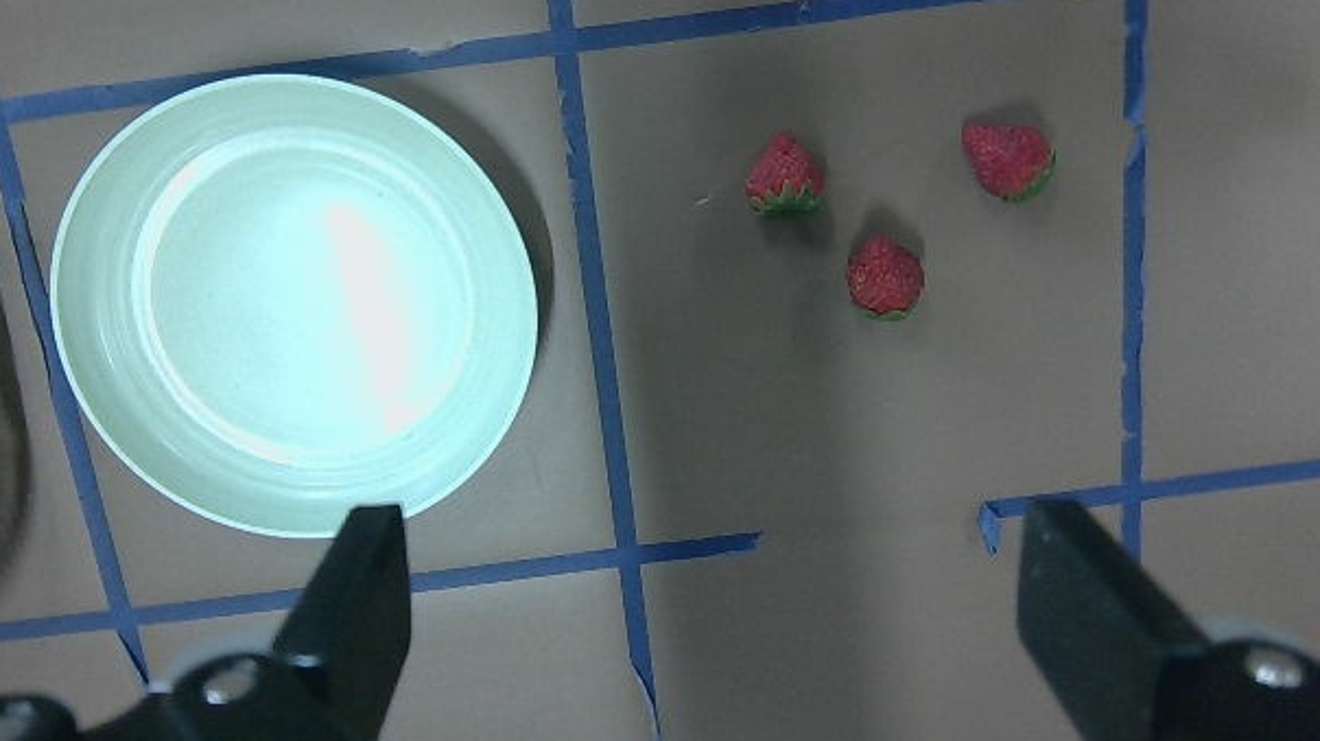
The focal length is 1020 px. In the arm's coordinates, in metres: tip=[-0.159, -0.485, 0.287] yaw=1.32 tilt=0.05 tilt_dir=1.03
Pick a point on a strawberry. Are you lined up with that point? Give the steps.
Strawberry: pixel (1010, 158)
Spot straight below the gripper: (645, 222)
Error right in the image: about 0.147 m
Error up in the image: about 0.027 m
Image right, in the arm's axes = (cos(yaw), sin(yaw)) = (cos(1.32), sin(1.32)) = (0.248, 0.969)
Image up, in the arm's axes = (-sin(yaw), cos(yaw)) = (-0.969, 0.248)
Move = error right * image right + error up * image up = 0.147 * (0.248, 0.969) + 0.027 * (-0.969, 0.248) = (0.010, 0.149) m
Target = tip + move = (-0.159, -0.485) + (0.010, 0.149) = (-0.149, -0.336) m
Length of the move = sqrt(0.010^2 + 0.149^2) = 0.149 m
Lined up (within 0.02 m)? 0.149 >= 0.02, so no
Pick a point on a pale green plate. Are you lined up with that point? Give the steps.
Pale green plate: pixel (298, 304)
Spot straight below the gripper: (645, 222)
Error right in the image: about -0.150 m
Error up in the image: about -0.031 m
Image right, in the arm's axes = (cos(yaw), sin(yaw)) = (cos(1.32), sin(1.32)) = (0.248, 0.969)
Image up, in the arm's axes = (-sin(yaw), cos(yaw)) = (-0.969, 0.248)
Move = error right * image right + error up * image up = -0.150 * (0.248, 0.969) + (-0.031) * (-0.969, 0.248) = (-0.007, -0.153) m
Target = tip + move = (-0.159, -0.485) + (-0.007, -0.153) = (-0.166, -0.638) m
Length of the move = sqrt((-0.007)^2 + (-0.153)^2) = 0.153 m
Lined up (within 0.02 m)? 0.153 >= 0.02, so no
